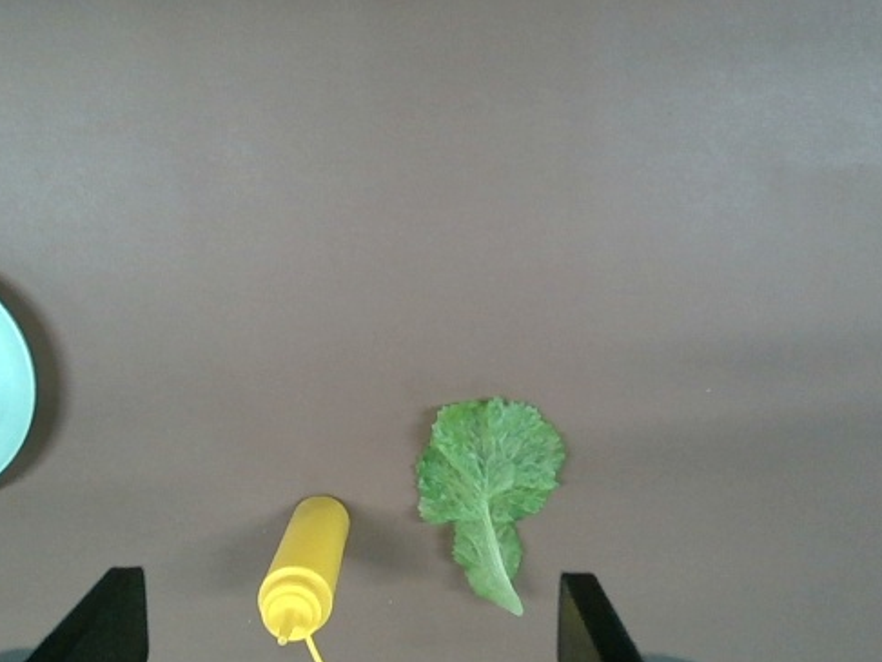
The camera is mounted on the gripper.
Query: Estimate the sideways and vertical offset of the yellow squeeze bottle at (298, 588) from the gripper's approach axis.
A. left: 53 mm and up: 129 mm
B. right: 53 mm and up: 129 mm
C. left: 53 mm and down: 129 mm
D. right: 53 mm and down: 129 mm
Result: C
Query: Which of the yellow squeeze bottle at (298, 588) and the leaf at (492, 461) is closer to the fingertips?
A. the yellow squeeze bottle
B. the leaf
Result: A
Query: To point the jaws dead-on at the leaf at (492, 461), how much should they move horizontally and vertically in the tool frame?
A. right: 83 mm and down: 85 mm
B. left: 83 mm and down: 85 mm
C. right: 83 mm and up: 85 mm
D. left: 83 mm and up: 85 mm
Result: A
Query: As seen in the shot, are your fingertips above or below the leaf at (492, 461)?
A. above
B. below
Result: B
